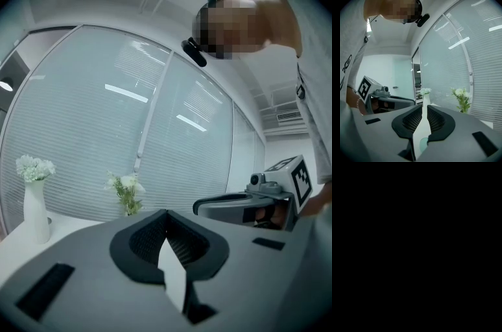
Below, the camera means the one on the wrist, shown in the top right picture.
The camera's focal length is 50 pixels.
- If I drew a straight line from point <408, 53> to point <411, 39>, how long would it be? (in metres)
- 0.89 meters
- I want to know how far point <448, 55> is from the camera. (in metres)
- 0.54 meters
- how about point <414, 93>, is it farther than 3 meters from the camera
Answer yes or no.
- no
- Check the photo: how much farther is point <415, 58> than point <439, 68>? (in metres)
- 1.46 meters
